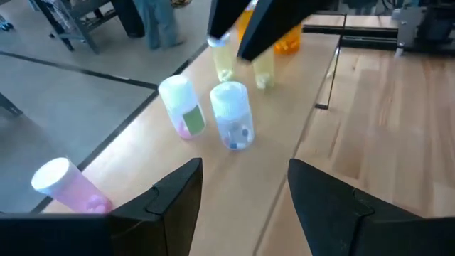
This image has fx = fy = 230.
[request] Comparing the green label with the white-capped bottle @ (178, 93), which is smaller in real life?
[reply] the green label
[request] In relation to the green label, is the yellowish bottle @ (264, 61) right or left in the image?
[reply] right
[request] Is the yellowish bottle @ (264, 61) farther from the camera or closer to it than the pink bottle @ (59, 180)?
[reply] farther
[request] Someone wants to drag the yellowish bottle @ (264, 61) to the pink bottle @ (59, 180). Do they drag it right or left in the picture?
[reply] left
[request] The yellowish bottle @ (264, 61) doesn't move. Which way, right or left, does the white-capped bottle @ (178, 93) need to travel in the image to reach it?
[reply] right
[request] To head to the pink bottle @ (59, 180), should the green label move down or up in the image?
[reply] down
